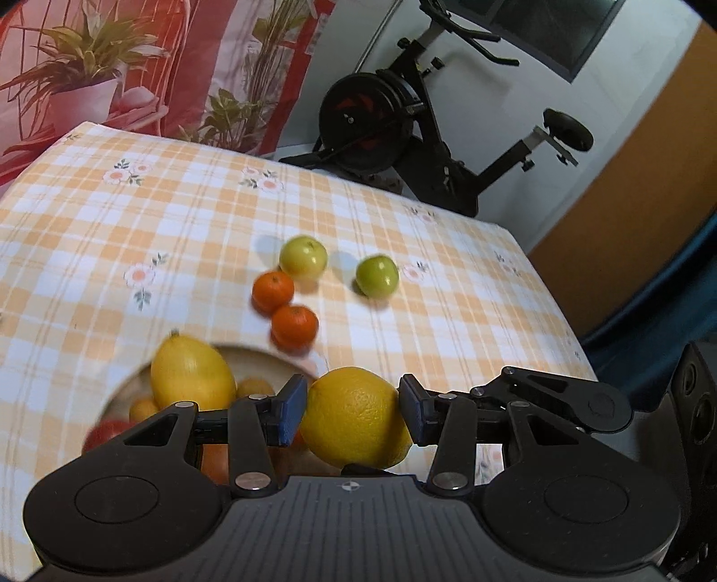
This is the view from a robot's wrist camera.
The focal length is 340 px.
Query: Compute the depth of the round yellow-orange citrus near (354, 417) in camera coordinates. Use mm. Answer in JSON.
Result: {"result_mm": 143}
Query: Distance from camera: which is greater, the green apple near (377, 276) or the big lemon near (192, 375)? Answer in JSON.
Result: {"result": "green apple"}
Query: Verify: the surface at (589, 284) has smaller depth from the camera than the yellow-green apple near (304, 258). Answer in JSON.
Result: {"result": false}
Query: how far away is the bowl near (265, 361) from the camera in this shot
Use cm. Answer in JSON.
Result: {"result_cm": 24.3}
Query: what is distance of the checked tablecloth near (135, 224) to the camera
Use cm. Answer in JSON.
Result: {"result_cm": 29.5}
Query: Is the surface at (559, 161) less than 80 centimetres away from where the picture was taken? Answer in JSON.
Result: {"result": false}
